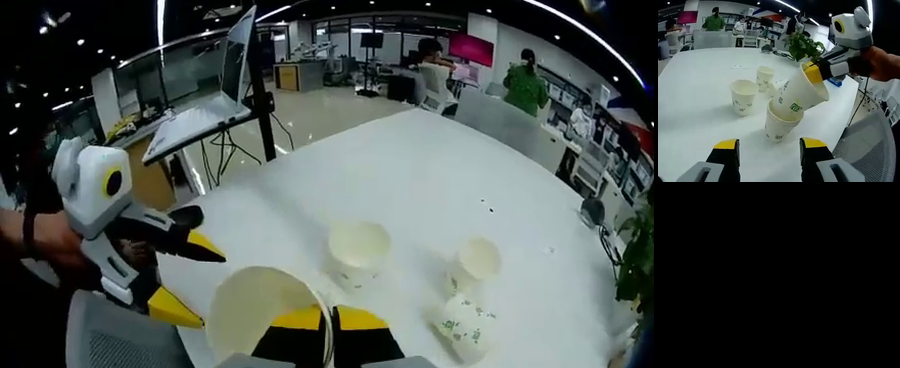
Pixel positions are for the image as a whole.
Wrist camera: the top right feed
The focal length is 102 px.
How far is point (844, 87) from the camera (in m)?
0.75
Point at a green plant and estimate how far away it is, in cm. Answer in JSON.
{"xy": [803, 47], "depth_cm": 74.7}
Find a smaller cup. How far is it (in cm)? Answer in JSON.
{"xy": [765, 77], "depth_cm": 36.9}
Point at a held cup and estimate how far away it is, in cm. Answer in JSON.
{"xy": [797, 96], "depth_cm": 14.7}
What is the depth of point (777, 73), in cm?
61.4
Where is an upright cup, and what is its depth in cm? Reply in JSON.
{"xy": [778, 123], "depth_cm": 17.9}
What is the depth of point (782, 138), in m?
0.22
